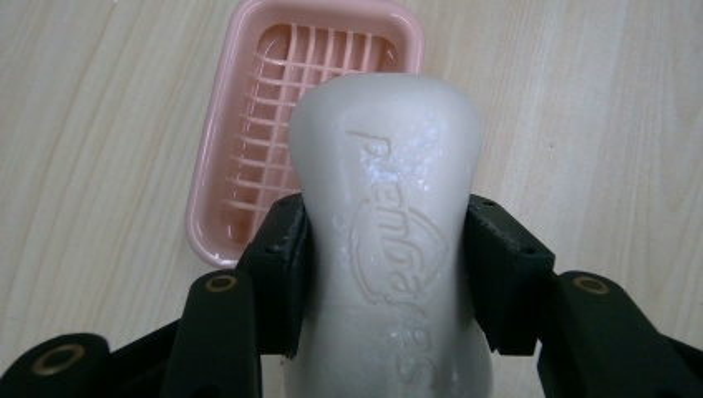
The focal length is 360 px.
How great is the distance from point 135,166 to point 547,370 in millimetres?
195

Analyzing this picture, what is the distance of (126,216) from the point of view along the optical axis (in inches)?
7.12

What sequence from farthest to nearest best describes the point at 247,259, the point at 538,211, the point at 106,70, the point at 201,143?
the point at 106,70 > the point at 538,211 > the point at 201,143 > the point at 247,259

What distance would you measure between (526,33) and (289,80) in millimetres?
122

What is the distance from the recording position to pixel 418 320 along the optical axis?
0.07 meters

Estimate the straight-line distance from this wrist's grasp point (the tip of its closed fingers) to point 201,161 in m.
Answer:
0.08

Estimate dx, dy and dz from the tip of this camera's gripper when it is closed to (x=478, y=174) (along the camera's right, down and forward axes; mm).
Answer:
(52, -19, 60)

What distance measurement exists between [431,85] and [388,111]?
0.047 ft

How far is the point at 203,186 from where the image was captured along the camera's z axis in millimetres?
149

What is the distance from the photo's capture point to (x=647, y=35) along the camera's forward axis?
17.8 centimetres

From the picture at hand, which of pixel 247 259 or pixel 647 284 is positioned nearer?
pixel 247 259

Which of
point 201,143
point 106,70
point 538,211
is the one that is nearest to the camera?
point 201,143

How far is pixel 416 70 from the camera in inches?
5.85

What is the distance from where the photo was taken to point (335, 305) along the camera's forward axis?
7.3 cm

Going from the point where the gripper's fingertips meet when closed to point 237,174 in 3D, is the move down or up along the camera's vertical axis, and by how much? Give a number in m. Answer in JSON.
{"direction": "up", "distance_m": 0.019}

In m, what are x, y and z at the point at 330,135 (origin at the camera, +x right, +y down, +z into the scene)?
(-0.005, -0.014, 0.078)

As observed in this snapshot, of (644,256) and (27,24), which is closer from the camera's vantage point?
(644,256)

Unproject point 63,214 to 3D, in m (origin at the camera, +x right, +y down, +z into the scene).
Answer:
(-0.148, 0.008, 0.183)

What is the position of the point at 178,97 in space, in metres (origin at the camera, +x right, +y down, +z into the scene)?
(-0.091, -0.054, 0.188)

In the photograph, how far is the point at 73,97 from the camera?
19.1cm

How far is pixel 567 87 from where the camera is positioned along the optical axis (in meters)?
0.18

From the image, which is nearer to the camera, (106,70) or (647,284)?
(647,284)

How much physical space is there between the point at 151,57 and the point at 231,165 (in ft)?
0.28

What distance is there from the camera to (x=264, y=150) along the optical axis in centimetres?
16.7

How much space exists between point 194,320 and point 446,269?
0.05 meters

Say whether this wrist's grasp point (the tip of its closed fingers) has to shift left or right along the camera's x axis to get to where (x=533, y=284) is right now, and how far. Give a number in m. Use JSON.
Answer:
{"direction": "right", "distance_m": 0.025}

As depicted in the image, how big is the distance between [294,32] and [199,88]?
6.1cm
